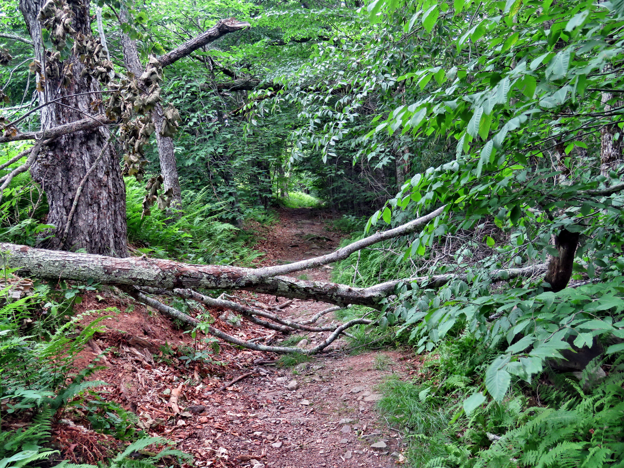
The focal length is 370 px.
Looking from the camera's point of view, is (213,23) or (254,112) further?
(213,23)

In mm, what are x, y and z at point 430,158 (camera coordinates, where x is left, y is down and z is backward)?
(-2327, -1485, -7250)

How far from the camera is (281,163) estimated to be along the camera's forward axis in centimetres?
1361

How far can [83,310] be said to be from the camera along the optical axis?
162 inches

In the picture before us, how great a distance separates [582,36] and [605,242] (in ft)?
4.48

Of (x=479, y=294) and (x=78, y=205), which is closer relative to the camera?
(x=479, y=294)

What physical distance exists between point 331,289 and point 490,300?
2751 mm

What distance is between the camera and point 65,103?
4648 mm

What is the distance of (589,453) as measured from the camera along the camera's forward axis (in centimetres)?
213

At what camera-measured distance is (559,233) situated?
2.66 m

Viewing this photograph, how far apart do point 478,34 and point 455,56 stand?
120 inches

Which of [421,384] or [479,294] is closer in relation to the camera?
[479,294]

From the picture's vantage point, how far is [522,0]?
1.82 meters

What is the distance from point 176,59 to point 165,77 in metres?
5.55

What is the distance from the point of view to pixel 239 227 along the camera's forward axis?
1127cm

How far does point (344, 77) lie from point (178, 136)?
6408 mm

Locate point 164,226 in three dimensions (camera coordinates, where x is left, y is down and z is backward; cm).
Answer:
(274, -14, -685)

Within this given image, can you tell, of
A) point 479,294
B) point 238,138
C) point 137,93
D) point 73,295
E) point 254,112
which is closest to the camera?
point 479,294

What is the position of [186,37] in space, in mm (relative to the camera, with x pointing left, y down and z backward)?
(3594, -5650, -10602)

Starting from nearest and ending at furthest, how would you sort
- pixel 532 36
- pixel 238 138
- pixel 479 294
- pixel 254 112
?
1. pixel 532 36
2. pixel 479 294
3. pixel 254 112
4. pixel 238 138

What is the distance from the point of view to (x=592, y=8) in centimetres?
139

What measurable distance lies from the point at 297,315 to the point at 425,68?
455 cm

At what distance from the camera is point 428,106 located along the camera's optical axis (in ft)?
6.06
